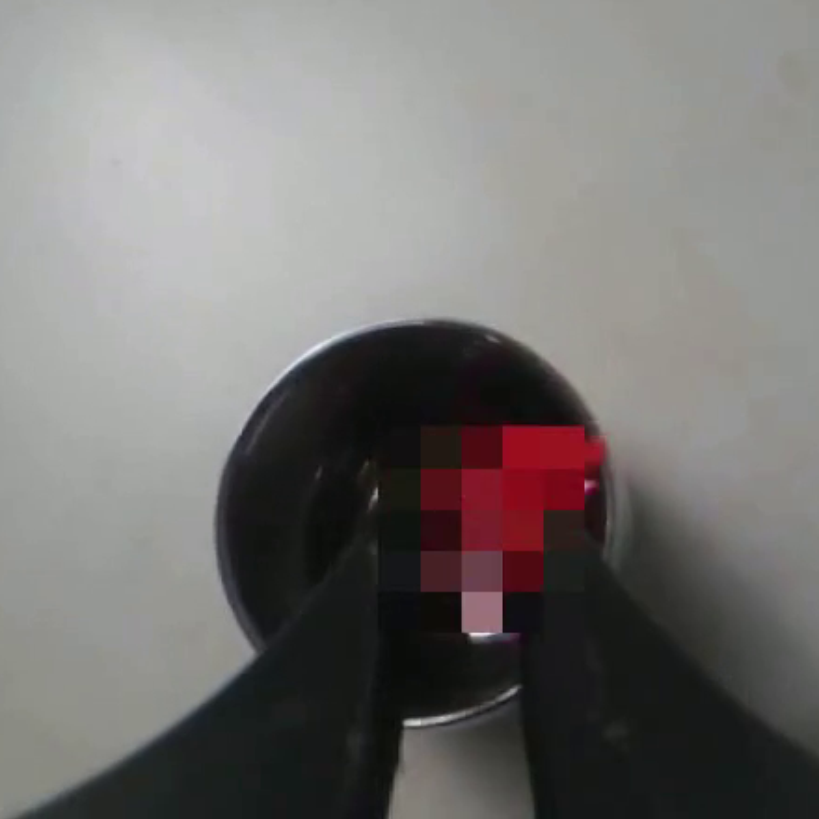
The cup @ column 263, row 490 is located 6.1 centimeters from the end effector's fingertips.
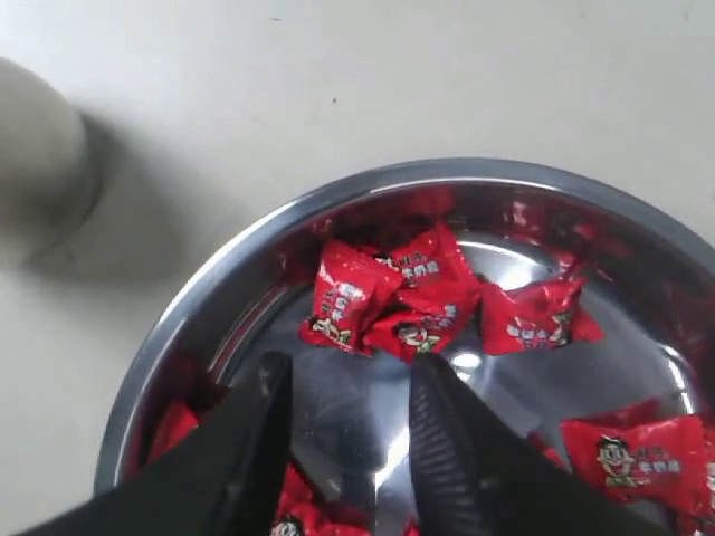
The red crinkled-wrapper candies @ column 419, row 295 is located 7.2 centimeters from the end effector's fingertips.
